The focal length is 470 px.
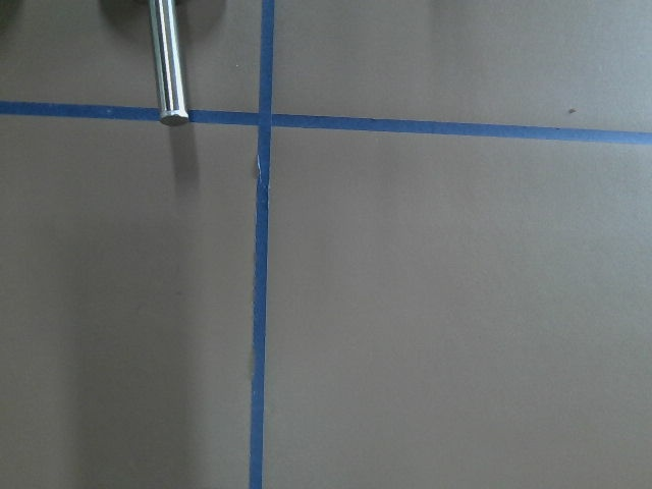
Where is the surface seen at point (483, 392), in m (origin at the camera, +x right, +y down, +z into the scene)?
(0.128, 0.123, 0.386)

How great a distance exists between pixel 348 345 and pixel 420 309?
65 mm

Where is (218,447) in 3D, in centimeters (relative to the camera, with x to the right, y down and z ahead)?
(-8.4, 15.8, 36.4)

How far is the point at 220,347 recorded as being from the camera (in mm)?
364

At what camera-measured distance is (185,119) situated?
0.31 meters

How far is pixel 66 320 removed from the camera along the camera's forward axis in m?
0.35

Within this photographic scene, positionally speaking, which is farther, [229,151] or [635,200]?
[635,200]

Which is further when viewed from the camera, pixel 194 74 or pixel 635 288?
pixel 635 288

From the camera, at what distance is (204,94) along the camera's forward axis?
1.194 feet

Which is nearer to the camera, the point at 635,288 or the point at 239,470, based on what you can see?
the point at 239,470

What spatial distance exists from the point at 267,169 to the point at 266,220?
40 millimetres

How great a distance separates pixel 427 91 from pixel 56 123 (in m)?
0.29

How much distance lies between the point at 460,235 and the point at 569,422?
18.2cm

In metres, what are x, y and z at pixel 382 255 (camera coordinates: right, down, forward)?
(0.044, 0.010, 0.377)

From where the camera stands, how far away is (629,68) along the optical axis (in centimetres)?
40.0

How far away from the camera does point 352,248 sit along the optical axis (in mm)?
375

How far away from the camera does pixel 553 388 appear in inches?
15.43

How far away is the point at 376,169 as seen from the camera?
1.238 ft

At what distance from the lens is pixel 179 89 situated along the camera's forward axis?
30.9 centimetres

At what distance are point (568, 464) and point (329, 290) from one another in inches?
9.82

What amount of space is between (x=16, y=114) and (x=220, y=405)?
10.54 inches
